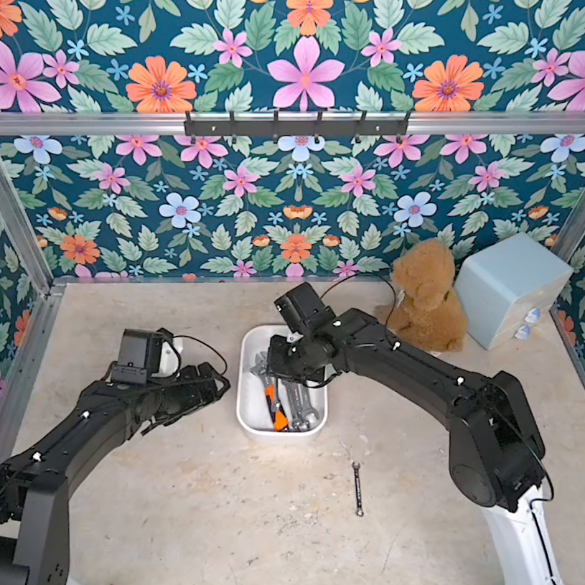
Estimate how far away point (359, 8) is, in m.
0.818
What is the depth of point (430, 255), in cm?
99.5
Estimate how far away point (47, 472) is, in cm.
48.7
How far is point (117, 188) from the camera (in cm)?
108.0
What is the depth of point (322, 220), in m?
1.147
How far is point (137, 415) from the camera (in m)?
0.676
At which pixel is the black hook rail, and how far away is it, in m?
(275, 127), 0.945 m
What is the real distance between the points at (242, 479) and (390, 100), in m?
0.722
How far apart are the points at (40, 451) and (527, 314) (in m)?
0.933
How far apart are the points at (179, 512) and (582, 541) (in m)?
0.670
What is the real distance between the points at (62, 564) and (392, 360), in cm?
41.9
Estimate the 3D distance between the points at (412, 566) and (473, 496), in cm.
30.9
